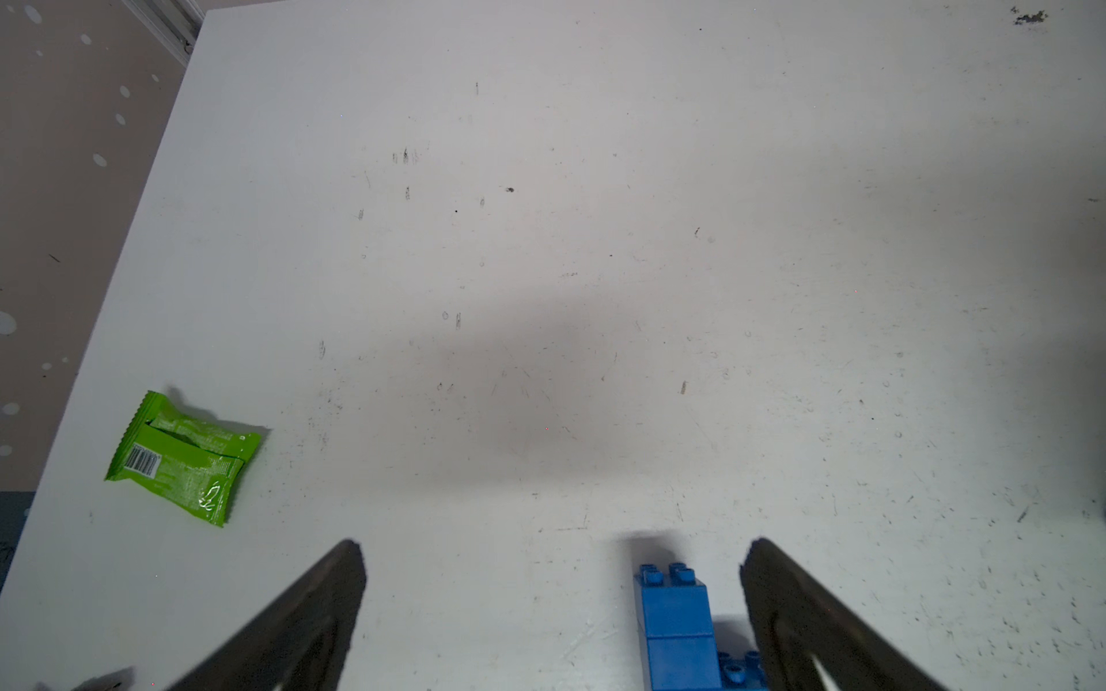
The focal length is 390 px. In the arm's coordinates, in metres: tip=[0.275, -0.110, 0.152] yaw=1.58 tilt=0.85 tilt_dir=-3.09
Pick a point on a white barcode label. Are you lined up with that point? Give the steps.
White barcode label: pixel (144, 462)
Where the gripper would land if lowered straight down: (561, 525)
Error right in the picture ≈ -0.259 m
Error up in the picture ≈ 0.034 m
Picture right, in the arm's axes = (cos(yaw), sin(yaw)) = (cos(1.58), sin(1.58)) = (-0.009, 1.000)
Picture up, in the arm's axes = (-sin(yaw), cos(yaw)) = (-1.000, -0.009)
Move = error right * picture right + error up * picture up = -0.259 * (-0.009, 1.000) + 0.034 * (-1.000, -0.009) = (-0.032, -0.259) m
Goal = tip + move = (0.275, -0.110) + (-0.032, -0.259) = (0.243, -0.369) m
Length of the move = sqrt((-0.032)^2 + (-0.259)^2) = 0.261 m
Lined up (within 0.02 m)? 0.261 >= 0.02, so no
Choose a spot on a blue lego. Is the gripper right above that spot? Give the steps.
Blue lego: pixel (685, 663)
Where the gripper would land if lowered straight down: (561, 525)
Error right in the picture ≈ 0.057 m
Error up in the picture ≈ -0.053 m
Picture right, in the arm's axes = (cos(yaw), sin(yaw)) = (cos(1.58), sin(1.58)) = (-0.009, 1.000)
Picture up, in the arm's axes = (-sin(yaw), cos(yaw)) = (-1.000, -0.009)
Move = error right * picture right + error up * picture up = 0.057 * (-0.009, 1.000) + (-0.053) * (-1.000, -0.009) = (0.052, 0.057) m
Goal = tip + move = (0.275, -0.110) + (0.052, 0.057) = (0.327, -0.053) m
Length of the move = sqrt(0.052^2 + 0.057^2) = 0.077 m
Lined up (within 0.02 m)? 0.077 >= 0.02, so no
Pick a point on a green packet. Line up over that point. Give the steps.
Green packet: pixel (178, 454)
Where the gripper would land if lowered straight down: (561, 525)
Error right in the picture ≈ -0.237 m
Error up in the picture ≈ 0.038 m
Picture right, in the arm's axes = (cos(yaw), sin(yaw)) = (cos(1.58), sin(1.58)) = (-0.009, 1.000)
Picture up, in the arm's axes = (-sin(yaw), cos(yaw)) = (-1.000, -0.009)
Move = error right * picture right + error up * picture up = -0.237 * (-0.009, 1.000) + 0.038 * (-1.000, -0.009) = (-0.036, -0.237) m
Goal = tip + move = (0.275, -0.110) + (-0.036, -0.237) = (0.239, -0.347) m
Length of the move = sqrt((-0.036)^2 + (-0.237)^2) = 0.240 m
Lined up before the move (within 0.02 m)? 0.240 >= 0.02, so no
